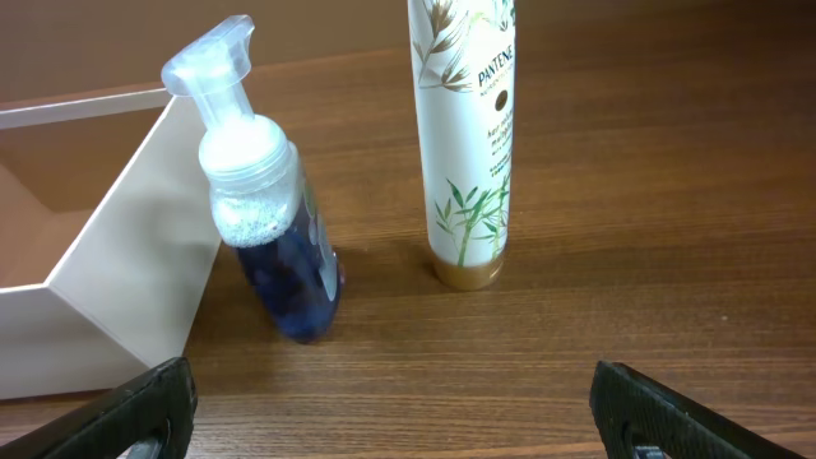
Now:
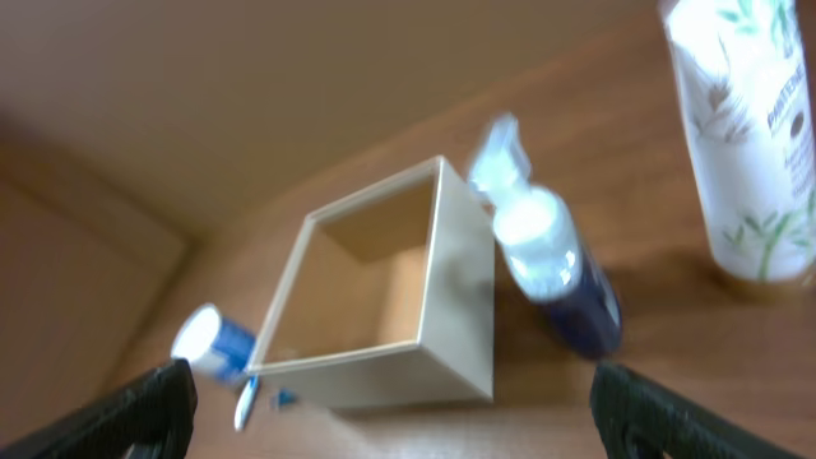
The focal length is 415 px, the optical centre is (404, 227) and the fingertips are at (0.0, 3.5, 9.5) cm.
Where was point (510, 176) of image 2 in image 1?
[225, 79]
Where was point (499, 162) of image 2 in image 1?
[212, 55]
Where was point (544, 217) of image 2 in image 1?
[261, 146]
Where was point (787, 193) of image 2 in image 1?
[486, 167]
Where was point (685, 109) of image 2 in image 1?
[412, 34]
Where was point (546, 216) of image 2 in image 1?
[264, 145]
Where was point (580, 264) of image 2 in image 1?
[294, 210]
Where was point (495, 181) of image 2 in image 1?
[201, 75]
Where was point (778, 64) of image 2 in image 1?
[495, 31]
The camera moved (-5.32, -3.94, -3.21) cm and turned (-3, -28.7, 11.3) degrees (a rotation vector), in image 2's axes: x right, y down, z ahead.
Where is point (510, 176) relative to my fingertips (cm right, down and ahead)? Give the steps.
Same point in image 1: (225, 79)
Lens distortion: small
With the camera's turn undone = (225, 79) rotated by (3, 28.7, -11.3) degrees = (415, 85)
Parallax in x = 415 − 510 = -95 px
Pixels from centre = 415 − 404 = 11 px
Depth = (focal length × move right − pixels from centre × move ahead) ÷ parallax = (415 × (-5.32) − 11 × (-3.21)) ÷ (-95) = (-2207.8 − (-35.31)) ÷ (-95) = -2172.49 ÷ (-95) = 22.9 cm
Right of the camera = (x − centre x) × depth ÷ focal length = (510 − 404) × 22.9 ÷ 415 = 5.8 cm
Down from the camera = (y − centre y) × depth ÷ focal length = (176 − 227) × 22.9 ÷ 415 = -2.8 cm
Offset = (right, down, depth) − fingertips = (5.8, -2.8, 22.9) − (0.0, 3.5, 9.5) = (5.8, -6.3, 13.4) cm
Between the fingers? no
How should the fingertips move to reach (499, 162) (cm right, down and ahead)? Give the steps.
Same point in image 1: (212, 55)
Lens distortion: small
With the camera's turn undone = (212, 55) rotated by (3, 28.7, -11.3) degrees = (401, 67)
Parallax in x = 401 − 499 = -98 px
Pixels from centre = 401 − 404 = -3 px
Depth = (focal length × move right − pixels from centre × move ahead) ÷ parallax = (415 × (-5.32) − (-3) × (-3.21)) ÷ (-98) = (-2207.8 − 9.63) ÷ (-98) = -2217.43 ÷ (-98) = 22.6 cm
Right of the camera = (x − centre x) × depth ÷ focal length = (499 − 404) × 22.6 ÷ 415 = 5.2 cm
Down from the camera = (y − centre y) × depth ÷ focal length = (162 − 227) × 22.6 ÷ 415 = -3.5 cm
Offset = (right, down, depth) − fingertips = (5.2, -3.5, 22.6) − (0.0, 3.5, 9.5) = (5.2, -7.0, 13.1) cm
Between the fingers? no
